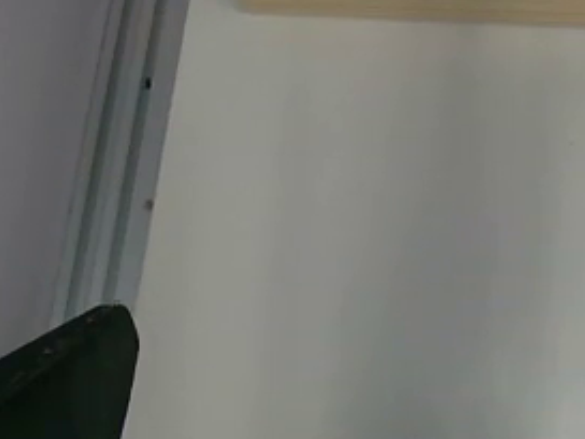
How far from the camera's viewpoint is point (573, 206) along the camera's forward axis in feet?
1.672

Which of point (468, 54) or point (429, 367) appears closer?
point (429, 367)

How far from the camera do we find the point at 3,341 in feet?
1.798

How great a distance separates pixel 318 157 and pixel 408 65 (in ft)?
0.284

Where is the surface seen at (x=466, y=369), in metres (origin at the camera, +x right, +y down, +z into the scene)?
(0.105, 0.091, 0.499)

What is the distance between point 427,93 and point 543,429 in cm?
22.5

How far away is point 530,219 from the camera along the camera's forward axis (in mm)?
513

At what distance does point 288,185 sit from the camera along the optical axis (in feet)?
1.809

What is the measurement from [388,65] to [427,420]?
0.232 meters

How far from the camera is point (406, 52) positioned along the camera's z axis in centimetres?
55.7

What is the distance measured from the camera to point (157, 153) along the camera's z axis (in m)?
0.585

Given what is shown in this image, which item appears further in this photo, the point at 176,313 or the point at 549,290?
the point at 176,313

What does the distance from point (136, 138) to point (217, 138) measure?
0.213 ft

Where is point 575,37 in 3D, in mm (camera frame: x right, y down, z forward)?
(186, -120, 536)

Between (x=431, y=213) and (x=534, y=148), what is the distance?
7.8 cm

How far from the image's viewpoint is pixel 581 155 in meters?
0.516

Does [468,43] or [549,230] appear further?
[468,43]

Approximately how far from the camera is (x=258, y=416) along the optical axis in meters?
0.519

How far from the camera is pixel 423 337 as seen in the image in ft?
1.671

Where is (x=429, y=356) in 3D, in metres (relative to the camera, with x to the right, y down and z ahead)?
(0.084, 0.084, 0.506)

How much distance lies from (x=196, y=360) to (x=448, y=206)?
0.187 metres
